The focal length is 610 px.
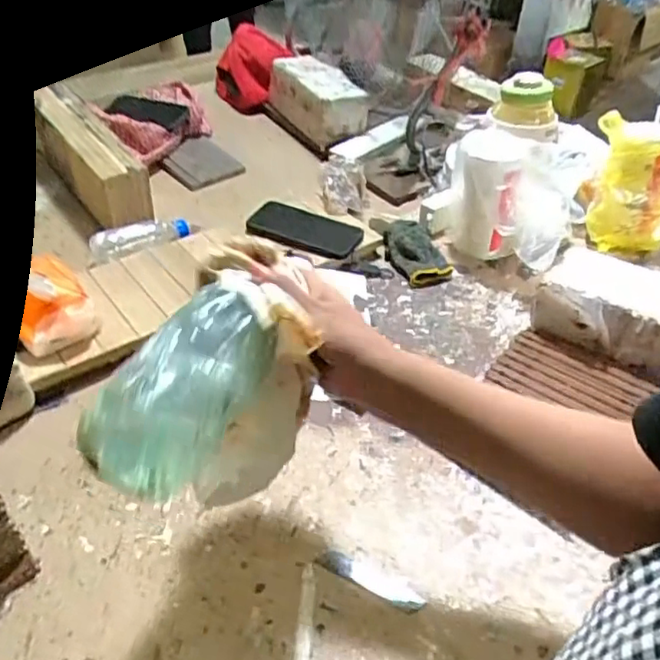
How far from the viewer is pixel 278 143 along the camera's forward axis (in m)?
1.306

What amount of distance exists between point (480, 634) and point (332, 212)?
2.326 ft

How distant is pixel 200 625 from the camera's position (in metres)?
0.513

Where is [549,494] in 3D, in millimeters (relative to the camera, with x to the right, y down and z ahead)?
(153, 115, 428)

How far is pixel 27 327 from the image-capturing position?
0.717 m

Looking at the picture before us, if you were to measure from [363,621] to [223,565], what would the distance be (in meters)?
0.135

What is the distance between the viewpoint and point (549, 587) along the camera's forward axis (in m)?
0.532

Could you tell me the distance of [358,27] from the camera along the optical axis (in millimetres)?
1481

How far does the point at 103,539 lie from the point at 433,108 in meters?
1.215

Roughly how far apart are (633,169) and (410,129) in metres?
0.494

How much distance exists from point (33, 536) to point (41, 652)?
4.66 inches

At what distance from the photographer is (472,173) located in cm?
87.1

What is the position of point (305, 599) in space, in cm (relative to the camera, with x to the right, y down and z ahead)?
(-2.1, 23.1, 52.7)

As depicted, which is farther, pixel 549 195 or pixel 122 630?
pixel 549 195

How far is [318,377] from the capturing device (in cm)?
47.7

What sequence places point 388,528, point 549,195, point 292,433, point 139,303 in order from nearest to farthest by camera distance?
point 292,433 → point 388,528 → point 139,303 → point 549,195

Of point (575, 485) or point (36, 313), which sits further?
point (36, 313)

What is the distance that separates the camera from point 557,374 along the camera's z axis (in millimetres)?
699

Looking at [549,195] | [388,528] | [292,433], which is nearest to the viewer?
[292,433]

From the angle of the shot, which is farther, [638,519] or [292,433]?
[292,433]

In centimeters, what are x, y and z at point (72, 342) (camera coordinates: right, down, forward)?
(-30.9, 1.5, 73.7)

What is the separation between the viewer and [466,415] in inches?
17.63

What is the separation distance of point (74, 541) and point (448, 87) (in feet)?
4.043
